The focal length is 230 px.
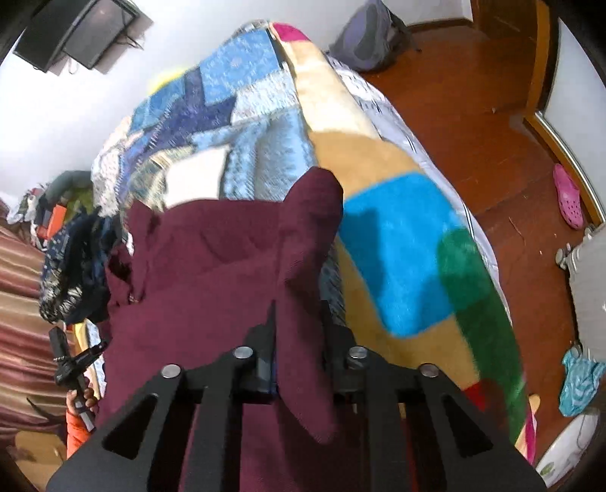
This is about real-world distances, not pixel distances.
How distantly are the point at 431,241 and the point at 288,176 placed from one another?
0.385 ft

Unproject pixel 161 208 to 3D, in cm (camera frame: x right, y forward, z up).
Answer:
(-14.9, 22.5, 4.7)

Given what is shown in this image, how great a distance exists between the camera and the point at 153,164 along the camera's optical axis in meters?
0.305

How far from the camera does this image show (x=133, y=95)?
83.4cm

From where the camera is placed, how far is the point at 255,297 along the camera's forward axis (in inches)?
5.52

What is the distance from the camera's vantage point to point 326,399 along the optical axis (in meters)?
0.063

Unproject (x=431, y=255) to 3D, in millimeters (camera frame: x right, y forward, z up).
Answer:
(84, 125, -3)

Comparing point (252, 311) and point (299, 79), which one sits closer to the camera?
point (252, 311)

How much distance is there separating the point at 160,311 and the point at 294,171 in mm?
163

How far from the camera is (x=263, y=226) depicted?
0.163 m

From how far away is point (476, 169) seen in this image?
572mm

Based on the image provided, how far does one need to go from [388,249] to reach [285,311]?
83 mm

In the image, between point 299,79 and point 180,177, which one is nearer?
point 180,177

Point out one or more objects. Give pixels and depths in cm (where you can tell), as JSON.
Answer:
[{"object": "floor", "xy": [474, 114]}, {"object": "bed", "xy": [398, 242], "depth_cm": 13.6}]

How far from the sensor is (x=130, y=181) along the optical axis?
33.6 cm

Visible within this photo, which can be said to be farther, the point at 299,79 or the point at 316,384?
the point at 299,79

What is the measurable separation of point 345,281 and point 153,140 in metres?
0.490

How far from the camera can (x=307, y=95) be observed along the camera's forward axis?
33.9 cm
